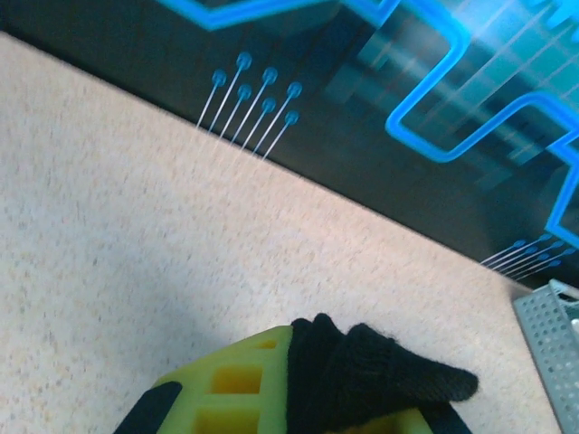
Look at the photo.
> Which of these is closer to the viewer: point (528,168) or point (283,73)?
Point (283,73).
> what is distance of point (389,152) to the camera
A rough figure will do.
53 centimeters.
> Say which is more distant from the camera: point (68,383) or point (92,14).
Point (92,14).
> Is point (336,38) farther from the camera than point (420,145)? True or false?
False.
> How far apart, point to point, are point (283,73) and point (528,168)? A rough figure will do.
39 centimeters.
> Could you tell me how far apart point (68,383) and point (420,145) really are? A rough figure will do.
50 centimeters.
